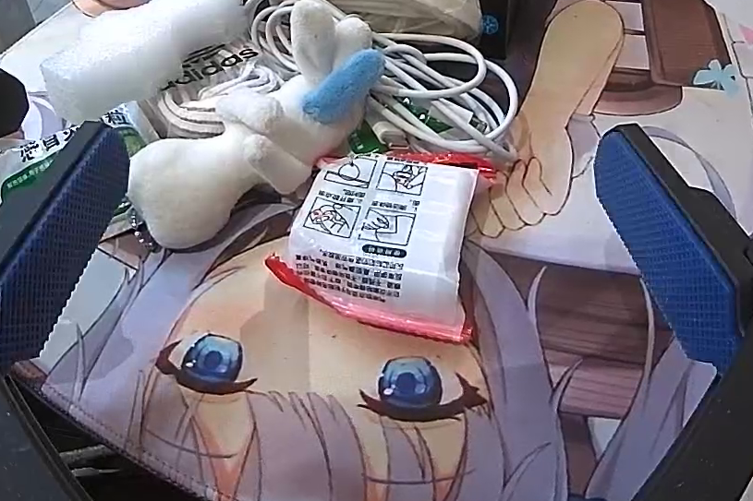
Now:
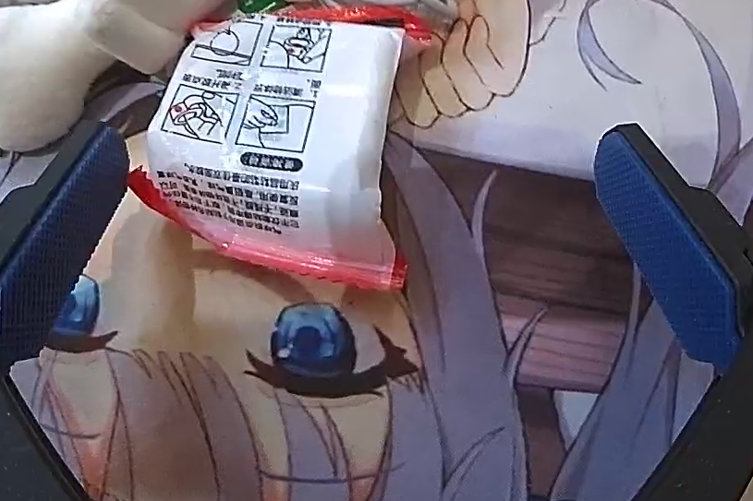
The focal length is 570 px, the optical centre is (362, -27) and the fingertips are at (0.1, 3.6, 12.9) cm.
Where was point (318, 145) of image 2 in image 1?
[417, 241]
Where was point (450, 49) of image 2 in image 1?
[512, 183]
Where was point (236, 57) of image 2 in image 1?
[358, 182]
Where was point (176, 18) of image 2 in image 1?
[308, 154]
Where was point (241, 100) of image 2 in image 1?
[362, 210]
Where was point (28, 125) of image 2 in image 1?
[188, 228]
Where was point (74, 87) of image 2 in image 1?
[226, 202]
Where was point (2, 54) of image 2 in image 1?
[172, 174]
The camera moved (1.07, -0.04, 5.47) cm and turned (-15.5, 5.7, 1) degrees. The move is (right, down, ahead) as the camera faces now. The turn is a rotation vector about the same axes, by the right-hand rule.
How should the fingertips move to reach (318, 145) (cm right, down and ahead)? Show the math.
In image 1: (417, 241)
Lens distortion: too large to triangulate
Estimated depth ≈ 10.6 cm
Right of the camera = (x - centre x) · depth / focal length = (318 - 362) · 10.6 / 570 = -0.8 cm
Down from the camera = (y - centre y) · depth / focal length = (145 - (-27)) · 10.6 / 570 = 3.2 cm
Offset = (right, down, depth) - fingertips = (-0.8, 3.2, 10.6) - (0.1, 3.6, 12.9) = (-0.9, -0.4, -2.3) cm
Would the fingertips close on that exact spot? yes
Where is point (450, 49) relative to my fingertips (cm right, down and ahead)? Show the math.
In image 1: (512, 183)
Lens distortion: too large to triangulate
Estimated depth ≈ 15.5 cm
Right of the camera = (x - centre x) · depth / focal length = (450 - 362) · 15.5 / 570 = 2.4 cm
Down from the camera = (y - centre y) · depth / focal length = (49 - (-27)) · 15.5 / 570 = 2.1 cm
Offset = (right, down, depth) - fingertips = (2.4, 2.1, 15.5) - (0.1, 3.6, 12.9) = (2.3, -1.5, 2.6) cm
Would the fingertips close on that exact spot? no
